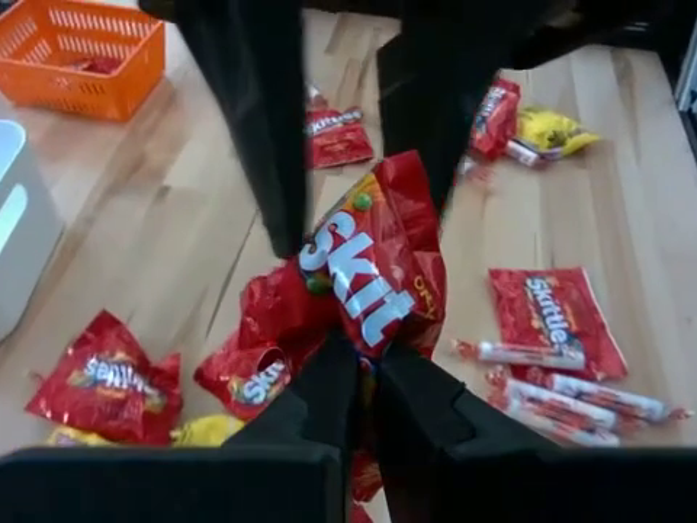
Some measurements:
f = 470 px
Is the yellow packet @ <553, 135> broader than 79 millimetres?

No

Given that the red candy packet @ <108, 394> won't move, must the yellow packet @ <553, 135> go left or right to reach it?

left

To drag the red candy packet @ <108, 394> across to the yellow packet @ <553, 135>, does it go up or down in the image?

up

Does the yellow packet @ <553, 135> have to move farther from or closer to the camera to get to the red candy packet @ <108, 394>?

closer

